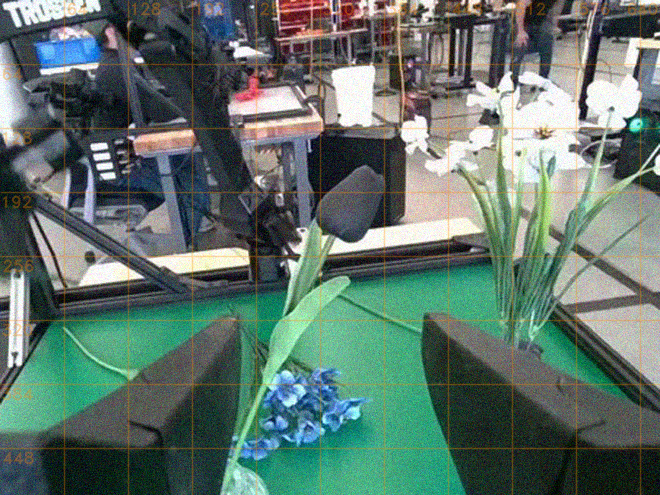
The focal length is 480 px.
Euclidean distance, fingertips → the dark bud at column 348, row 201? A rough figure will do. My estimate: 184 mm.
